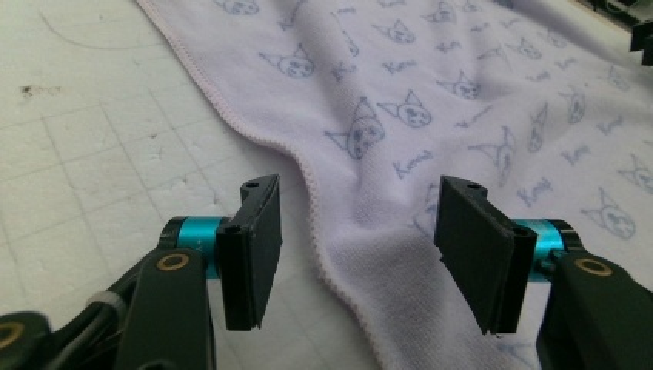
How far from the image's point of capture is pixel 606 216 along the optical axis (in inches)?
6.75

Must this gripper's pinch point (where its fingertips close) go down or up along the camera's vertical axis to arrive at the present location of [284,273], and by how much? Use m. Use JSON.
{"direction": "down", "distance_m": 0.023}

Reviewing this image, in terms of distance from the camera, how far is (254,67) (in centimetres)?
17.4

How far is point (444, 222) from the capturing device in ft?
0.32

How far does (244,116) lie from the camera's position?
0.15 metres

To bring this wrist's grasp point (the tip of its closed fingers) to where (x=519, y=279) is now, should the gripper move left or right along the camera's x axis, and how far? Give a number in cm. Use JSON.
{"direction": "right", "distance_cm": 3.1}

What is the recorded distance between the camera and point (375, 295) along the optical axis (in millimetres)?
96

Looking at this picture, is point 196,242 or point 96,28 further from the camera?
point 96,28

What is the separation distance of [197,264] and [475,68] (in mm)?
225

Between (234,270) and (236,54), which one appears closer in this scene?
(234,270)

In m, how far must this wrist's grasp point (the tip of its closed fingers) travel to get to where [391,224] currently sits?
0.01

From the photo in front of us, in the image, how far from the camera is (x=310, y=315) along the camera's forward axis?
0.354 feet

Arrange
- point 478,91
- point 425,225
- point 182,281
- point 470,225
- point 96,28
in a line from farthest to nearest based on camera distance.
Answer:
point 478,91 > point 96,28 > point 425,225 > point 470,225 > point 182,281

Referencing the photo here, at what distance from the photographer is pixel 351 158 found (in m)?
0.14

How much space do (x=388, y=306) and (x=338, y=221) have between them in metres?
0.03

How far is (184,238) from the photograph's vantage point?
7.6 cm

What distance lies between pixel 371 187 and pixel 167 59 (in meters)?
0.12

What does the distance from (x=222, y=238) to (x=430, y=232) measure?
7.4 centimetres

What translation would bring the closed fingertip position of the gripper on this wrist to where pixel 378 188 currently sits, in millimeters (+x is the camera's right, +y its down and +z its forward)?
(10, -6, 13)

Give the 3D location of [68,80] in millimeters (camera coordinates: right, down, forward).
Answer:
(-109, -44, 139)

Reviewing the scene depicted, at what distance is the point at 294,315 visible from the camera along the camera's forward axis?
107mm

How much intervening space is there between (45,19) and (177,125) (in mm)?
91

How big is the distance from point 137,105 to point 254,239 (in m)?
0.10

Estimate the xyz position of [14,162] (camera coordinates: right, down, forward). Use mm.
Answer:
(-107, -8, 114)

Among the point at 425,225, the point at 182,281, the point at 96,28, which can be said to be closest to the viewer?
the point at 182,281

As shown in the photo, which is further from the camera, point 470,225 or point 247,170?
point 247,170

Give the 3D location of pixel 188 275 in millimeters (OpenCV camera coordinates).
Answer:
(-26, 17, 63)
